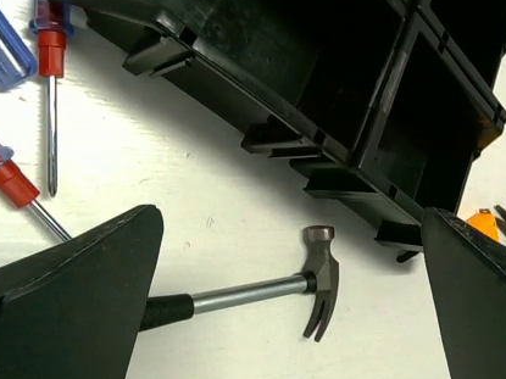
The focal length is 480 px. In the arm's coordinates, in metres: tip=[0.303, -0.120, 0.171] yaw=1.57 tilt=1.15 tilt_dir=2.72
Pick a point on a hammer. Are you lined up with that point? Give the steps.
Hammer: pixel (320, 276)
Going straight down, the gripper lands at: (112, 215)
Error right in the picture ≈ 0.143 m
Error up in the picture ≈ -0.044 m
Picture right, in the arm's axes = (cos(yaw), sin(yaw)) = (cos(1.57), sin(1.57)) = (0.001, 1.000)
Picture up, in the arm's axes = (-sin(yaw), cos(yaw)) = (-1.000, 0.001)
Move = error right · picture right + error up · picture up = 0.143 · (0.001, 1.000) + (-0.044) · (-1.000, 0.001) = (0.044, 0.143) m
Target = tip + move = (0.303, -0.120) + (0.044, 0.143) = (0.347, 0.023) m
Distance to move = √(0.044² + 0.143²) = 0.150 m
Lined up (within 0.02 m)? 0.150 ≥ 0.02, so no
